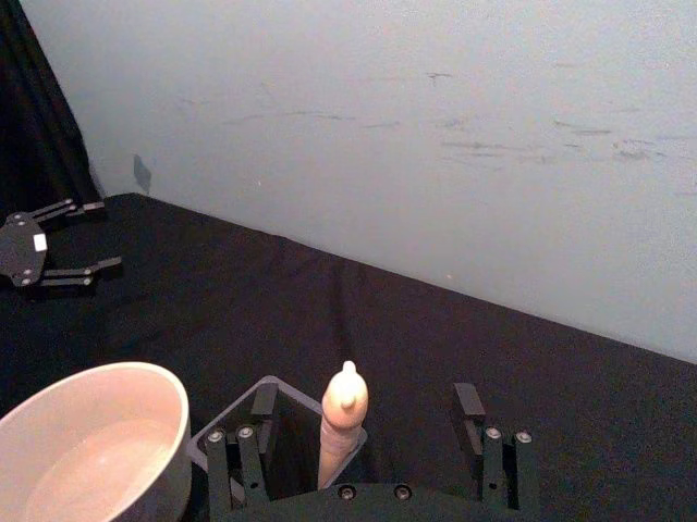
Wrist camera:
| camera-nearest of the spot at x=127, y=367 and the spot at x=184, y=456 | the spot at x=184, y=456 |
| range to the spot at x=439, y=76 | 37cm |
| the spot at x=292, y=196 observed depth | 57cm |
